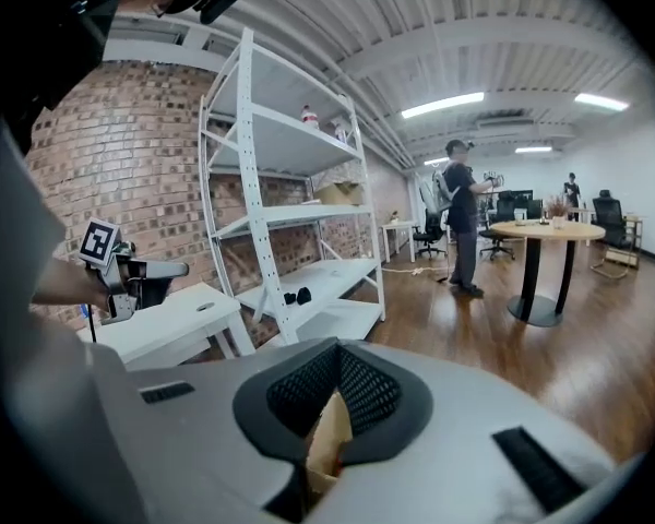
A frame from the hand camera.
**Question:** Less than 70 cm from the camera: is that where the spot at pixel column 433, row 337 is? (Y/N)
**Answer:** N

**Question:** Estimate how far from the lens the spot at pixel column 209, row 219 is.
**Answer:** Approximately 84.3 cm

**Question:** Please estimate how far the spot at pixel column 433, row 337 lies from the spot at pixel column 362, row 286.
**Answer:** Approximately 129.4 cm

